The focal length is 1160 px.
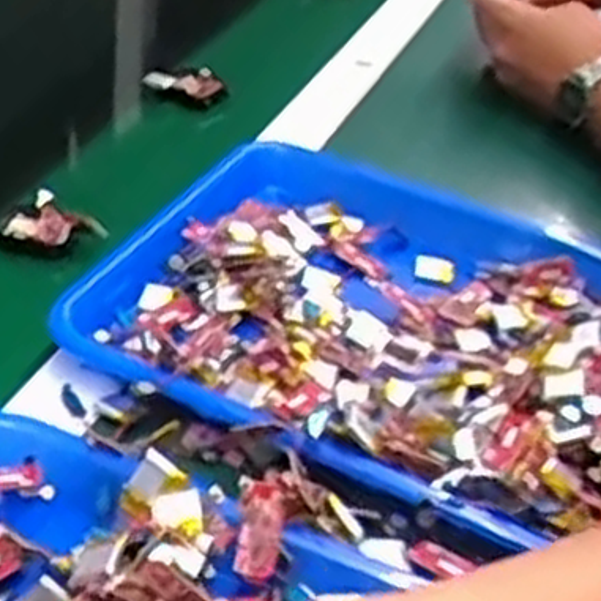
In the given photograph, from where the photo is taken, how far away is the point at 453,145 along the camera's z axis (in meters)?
0.910

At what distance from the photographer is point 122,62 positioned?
1.532 meters

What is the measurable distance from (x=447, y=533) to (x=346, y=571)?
54 mm

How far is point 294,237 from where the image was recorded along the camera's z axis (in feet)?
2.212

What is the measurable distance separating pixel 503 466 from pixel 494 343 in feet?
0.344

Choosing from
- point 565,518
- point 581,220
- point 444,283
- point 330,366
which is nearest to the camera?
point 565,518

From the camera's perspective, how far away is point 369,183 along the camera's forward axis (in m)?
0.707

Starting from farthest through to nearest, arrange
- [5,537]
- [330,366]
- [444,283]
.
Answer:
[444,283] → [330,366] → [5,537]

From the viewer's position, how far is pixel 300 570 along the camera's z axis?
0.460 metres

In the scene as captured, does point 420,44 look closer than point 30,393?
No

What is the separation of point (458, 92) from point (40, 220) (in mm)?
370

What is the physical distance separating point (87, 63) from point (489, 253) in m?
0.943

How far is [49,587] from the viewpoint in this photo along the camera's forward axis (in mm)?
423

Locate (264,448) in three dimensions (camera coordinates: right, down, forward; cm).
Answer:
(-1.7, 6.7, 52.7)

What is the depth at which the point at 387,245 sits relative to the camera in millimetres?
689

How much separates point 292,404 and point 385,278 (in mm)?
148

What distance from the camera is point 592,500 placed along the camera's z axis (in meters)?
0.514

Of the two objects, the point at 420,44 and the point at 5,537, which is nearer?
the point at 5,537

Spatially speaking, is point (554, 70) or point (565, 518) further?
point (554, 70)

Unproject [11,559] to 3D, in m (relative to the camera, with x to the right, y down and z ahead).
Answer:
(-0.112, 0.100, 0.446)

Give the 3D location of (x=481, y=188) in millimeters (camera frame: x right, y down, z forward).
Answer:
(139, -87, 909)

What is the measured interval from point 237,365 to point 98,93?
42.46 inches

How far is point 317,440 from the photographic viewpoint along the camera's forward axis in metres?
0.509
